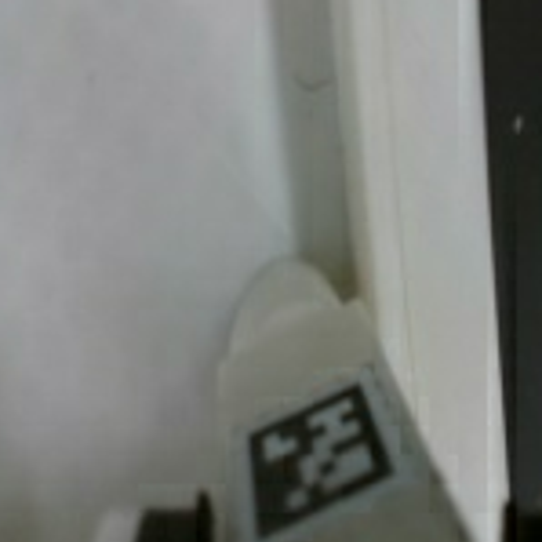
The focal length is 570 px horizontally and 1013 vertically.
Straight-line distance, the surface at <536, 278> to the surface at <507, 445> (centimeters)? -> ~2.9 cm
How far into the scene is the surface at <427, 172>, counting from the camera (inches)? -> ~4.8 in
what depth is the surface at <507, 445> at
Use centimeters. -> ~16.3 cm
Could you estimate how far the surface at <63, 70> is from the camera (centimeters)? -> ~13.9 cm
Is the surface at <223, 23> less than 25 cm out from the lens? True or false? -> true
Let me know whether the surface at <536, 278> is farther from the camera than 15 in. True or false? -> false
